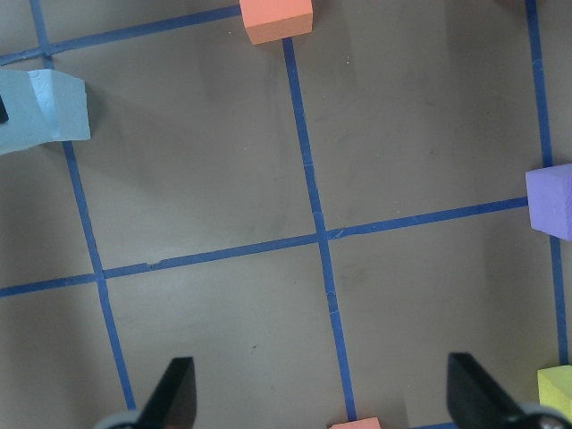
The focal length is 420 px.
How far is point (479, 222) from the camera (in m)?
0.427
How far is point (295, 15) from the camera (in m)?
0.350
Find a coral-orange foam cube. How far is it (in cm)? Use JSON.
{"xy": [271, 20], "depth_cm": 35.1}
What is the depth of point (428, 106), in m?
0.412
